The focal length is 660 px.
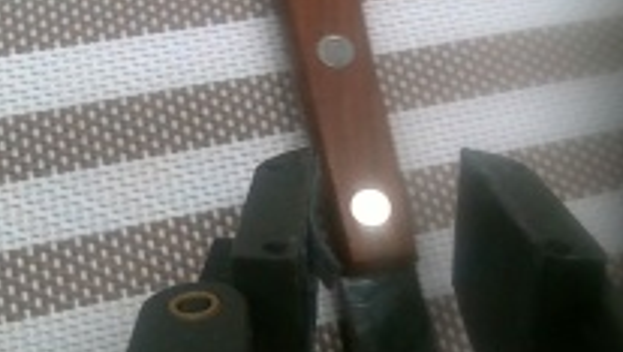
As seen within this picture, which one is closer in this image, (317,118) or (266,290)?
(266,290)

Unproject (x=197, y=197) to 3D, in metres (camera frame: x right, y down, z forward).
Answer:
(-0.019, 0.004, 0.112)

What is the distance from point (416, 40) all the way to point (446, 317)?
52mm

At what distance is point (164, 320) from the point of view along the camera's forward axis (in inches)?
2.62

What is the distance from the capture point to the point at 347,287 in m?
0.10

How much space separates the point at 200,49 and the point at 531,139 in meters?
0.06

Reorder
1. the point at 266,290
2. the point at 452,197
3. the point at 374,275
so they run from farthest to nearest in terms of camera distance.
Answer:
1. the point at 452,197
2. the point at 374,275
3. the point at 266,290

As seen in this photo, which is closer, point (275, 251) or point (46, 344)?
point (275, 251)

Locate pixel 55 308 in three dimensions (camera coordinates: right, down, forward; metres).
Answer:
(-0.041, 0.021, 0.105)

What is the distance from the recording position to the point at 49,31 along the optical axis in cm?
11.7

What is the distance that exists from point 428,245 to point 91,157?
2.36 inches

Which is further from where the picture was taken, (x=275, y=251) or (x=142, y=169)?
(x=142, y=169)

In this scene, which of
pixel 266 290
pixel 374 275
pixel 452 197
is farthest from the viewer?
pixel 452 197

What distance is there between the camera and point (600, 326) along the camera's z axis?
69 mm

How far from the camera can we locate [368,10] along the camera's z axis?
0.411 feet

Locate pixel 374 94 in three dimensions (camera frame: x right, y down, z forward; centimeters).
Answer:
(1.0, -1.2, 10.1)

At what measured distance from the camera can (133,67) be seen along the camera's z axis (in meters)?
0.12

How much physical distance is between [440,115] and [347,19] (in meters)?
0.03

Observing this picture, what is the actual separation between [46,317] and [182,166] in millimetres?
33

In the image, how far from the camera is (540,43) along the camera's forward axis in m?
0.13

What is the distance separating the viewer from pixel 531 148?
121 mm

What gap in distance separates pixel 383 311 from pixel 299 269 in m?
0.02

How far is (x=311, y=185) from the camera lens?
94mm
